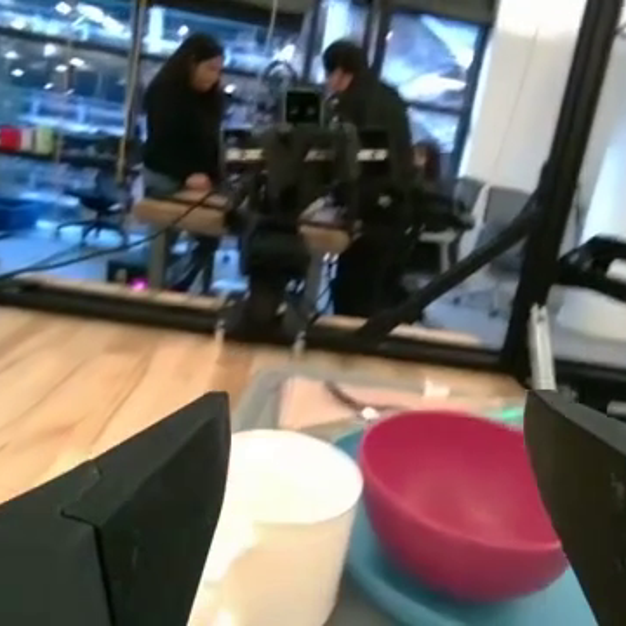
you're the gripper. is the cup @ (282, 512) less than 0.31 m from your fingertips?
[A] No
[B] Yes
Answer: B
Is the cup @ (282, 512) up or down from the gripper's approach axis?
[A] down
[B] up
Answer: A
